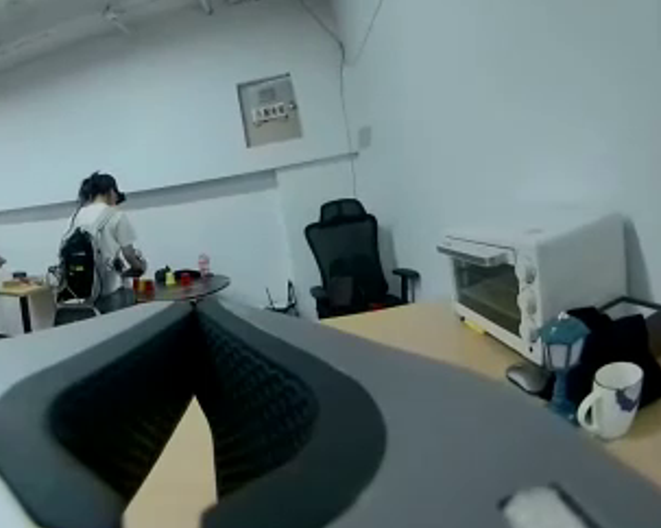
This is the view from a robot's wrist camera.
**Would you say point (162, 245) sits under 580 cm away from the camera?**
yes

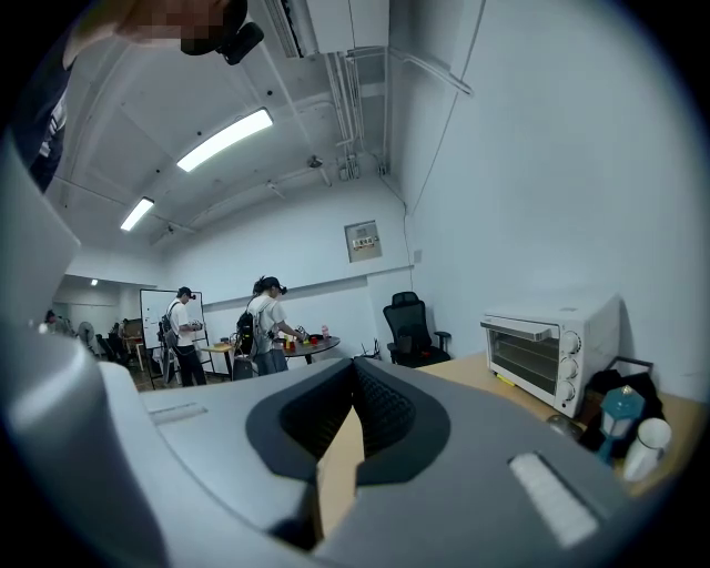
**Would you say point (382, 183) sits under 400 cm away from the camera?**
yes

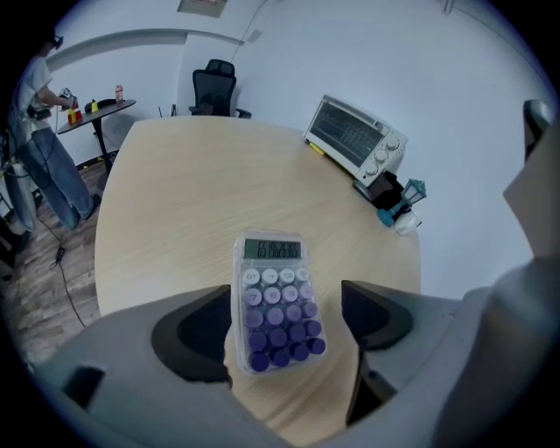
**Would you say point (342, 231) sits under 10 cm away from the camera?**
no

